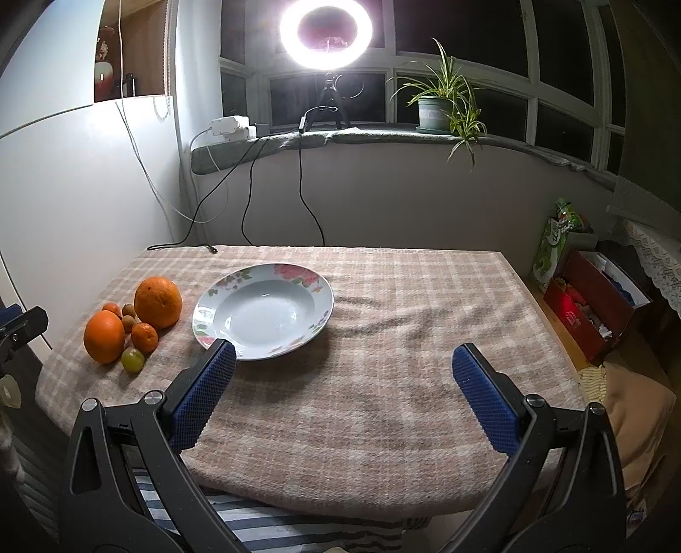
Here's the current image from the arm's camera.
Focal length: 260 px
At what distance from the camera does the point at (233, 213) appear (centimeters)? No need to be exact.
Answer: Somewhere near 73 centimeters.
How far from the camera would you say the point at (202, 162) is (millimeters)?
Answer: Roughly 649 millimeters.
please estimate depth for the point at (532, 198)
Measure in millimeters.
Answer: It's 637 millimeters away.
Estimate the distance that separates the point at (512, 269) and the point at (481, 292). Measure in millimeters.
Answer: approx 115 millimeters
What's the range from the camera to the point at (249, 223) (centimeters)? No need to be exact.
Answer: Approximately 75 centimeters.
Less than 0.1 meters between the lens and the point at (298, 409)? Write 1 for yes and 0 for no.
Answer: 0
